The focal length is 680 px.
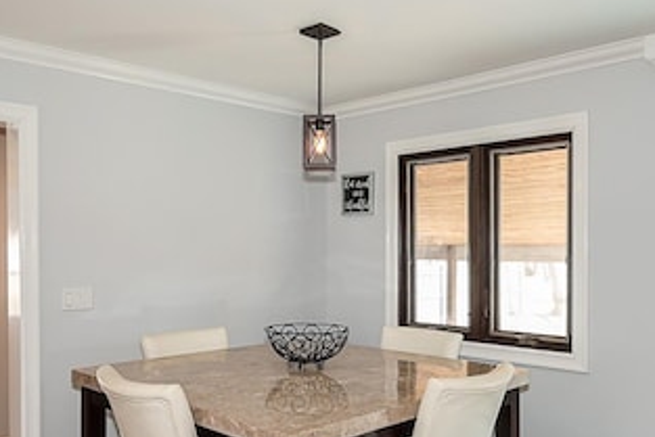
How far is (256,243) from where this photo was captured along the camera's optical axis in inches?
165

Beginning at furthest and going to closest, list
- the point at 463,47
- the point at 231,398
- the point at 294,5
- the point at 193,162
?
the point at 193,162, the point at 463,47, the point at 294,5, the point at 231,398

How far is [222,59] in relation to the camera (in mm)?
3491

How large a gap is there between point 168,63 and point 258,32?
2.35 ft

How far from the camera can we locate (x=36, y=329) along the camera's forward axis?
3.22 meters

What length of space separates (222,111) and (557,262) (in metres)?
2.06

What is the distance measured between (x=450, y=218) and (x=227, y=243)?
1.32m

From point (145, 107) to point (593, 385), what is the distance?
2.70 m

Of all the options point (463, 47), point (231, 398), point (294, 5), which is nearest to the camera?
point (231, 398)

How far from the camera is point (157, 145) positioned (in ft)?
12.3

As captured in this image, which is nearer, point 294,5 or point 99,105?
point 294,5

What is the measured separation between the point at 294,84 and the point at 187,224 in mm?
995

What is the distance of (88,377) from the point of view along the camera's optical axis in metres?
2.59

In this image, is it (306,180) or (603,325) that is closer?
(603,325)

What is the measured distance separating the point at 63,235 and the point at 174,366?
103 cm

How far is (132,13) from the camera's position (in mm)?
2873

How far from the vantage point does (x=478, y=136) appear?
148 inches

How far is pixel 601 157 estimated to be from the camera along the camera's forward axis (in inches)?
128

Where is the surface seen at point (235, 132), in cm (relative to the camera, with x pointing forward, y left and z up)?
(413, 55, 49)

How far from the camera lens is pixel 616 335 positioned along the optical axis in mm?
3150

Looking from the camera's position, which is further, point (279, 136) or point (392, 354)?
point (279, 136)

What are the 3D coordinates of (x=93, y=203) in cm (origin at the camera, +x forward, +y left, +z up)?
(348, 118, 6)

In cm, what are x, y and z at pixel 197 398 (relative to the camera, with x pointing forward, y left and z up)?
(216, 42, -59)
